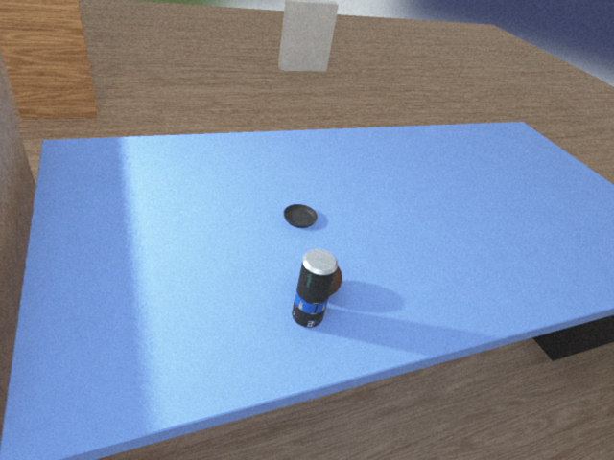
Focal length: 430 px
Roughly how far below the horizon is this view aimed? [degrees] 40°
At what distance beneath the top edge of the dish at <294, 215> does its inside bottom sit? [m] 0.010 m
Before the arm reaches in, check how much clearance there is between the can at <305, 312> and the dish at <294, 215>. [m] 0.193 m
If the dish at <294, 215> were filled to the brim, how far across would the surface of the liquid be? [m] 0.068 m
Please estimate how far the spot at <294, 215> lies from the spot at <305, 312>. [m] 0.291 m
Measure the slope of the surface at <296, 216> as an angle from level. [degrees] 0°
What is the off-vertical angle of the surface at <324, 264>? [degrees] 90°
